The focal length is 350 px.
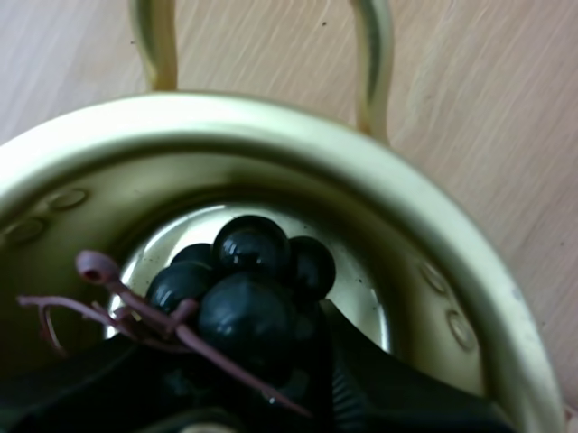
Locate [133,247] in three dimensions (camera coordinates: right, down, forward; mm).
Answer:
(-63, 11, 138)

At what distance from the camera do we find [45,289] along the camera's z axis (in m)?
0.11

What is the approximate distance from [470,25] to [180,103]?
0.417 ft

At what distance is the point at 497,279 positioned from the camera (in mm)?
69

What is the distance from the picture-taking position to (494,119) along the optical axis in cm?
13.9

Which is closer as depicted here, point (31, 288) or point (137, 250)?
point (31, 288)

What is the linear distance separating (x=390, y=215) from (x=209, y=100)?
1.78 inches

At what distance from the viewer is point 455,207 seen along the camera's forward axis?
70 mm

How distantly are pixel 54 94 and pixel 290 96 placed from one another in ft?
0.34

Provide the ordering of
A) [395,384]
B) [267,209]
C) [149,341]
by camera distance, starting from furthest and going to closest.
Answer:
1. [267,209]
2. [149,341]
3. [395,384]

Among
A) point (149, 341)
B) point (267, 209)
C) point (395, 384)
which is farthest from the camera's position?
point (267, 209)

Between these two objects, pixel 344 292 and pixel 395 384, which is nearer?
pixel 395 384

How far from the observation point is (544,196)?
5.44 inches

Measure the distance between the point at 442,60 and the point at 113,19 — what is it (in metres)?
0.14

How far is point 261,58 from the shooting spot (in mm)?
146

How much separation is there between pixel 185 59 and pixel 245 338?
0.12 meters

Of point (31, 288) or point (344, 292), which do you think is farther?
point (344, 292)

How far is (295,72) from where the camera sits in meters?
0.14

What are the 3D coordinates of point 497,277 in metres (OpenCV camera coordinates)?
(0.040, 0.011, 0.069)

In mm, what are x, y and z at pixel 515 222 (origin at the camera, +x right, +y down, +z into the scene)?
(89, 1, 139)

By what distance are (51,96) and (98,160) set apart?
105 mm

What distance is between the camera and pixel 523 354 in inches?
2.72

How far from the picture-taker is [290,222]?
5.51 inches
